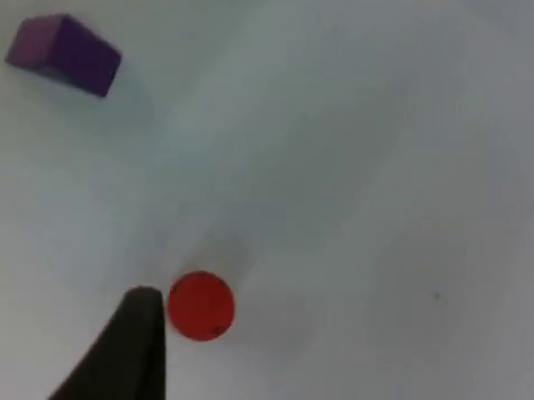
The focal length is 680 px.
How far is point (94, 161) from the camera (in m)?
0.37
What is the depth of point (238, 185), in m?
0.37
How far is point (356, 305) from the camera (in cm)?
35.4
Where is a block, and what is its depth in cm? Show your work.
Location: (53, 46)
Endpoints: (18, 32), (117, 68)
Span in the image = sqrt((117 - 18)**2 + (68 - 32)**2) = 105 px
Real span ~ 5.6 cm
Depth = focal length * real span / span in the image = 680 * 5.6 / 105 = 36.3 cm
